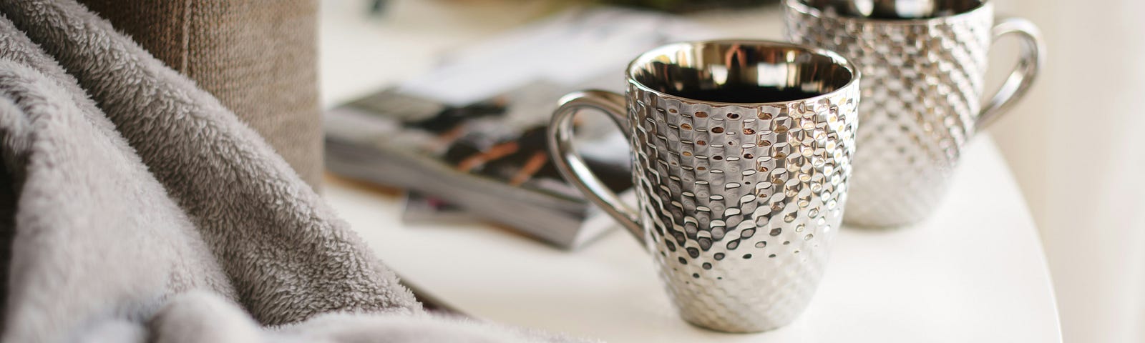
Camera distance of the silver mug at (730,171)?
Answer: 0.459 meters
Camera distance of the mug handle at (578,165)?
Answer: 0.535 meters
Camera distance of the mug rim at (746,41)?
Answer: 0.518 meters
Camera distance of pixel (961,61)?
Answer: 0.552 meters
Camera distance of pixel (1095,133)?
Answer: 0.742 meters
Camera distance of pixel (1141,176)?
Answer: 0.705 meters
